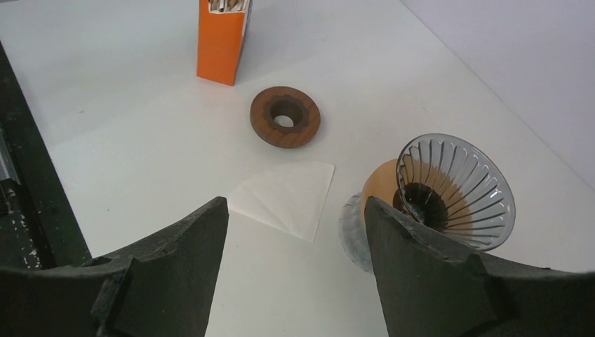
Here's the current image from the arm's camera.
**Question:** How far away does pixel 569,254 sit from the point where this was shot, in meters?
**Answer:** About 0.45 m

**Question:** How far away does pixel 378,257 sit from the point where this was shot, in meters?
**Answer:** About 0.12 m

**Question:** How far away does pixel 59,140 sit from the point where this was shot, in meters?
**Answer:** About 0.37 m

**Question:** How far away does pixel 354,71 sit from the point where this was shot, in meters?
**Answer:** About 0.53 m

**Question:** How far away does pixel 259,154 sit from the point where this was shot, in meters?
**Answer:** About 0.42 m

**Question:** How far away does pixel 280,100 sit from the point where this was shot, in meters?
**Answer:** About 0.43 m

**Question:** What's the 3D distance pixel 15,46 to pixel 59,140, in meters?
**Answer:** About 0.17 m

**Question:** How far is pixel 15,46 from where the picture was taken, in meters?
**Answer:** About 0.41 m

